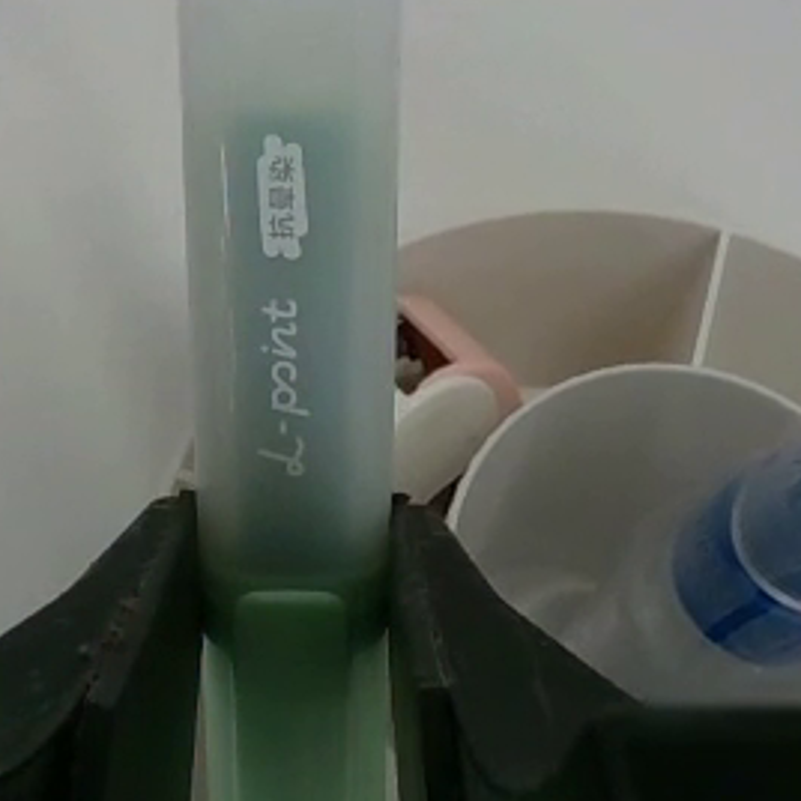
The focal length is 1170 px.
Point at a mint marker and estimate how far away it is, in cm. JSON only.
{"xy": [288, 13], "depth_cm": 11.5}
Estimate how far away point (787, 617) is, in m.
0.134
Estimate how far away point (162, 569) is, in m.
0.118
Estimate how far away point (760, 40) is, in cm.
35.1
